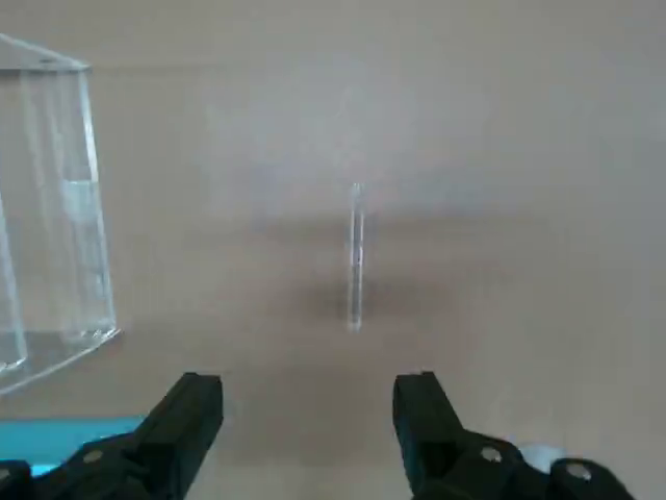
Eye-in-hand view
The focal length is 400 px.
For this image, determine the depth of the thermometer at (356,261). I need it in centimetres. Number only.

48.2

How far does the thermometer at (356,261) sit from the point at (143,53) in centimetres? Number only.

33.2

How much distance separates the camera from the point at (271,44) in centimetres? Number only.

43.5

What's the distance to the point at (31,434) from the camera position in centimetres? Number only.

51.5

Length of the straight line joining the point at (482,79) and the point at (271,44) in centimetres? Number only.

23.4

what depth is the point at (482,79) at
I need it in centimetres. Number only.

44.0

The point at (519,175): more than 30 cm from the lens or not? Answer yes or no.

Yes

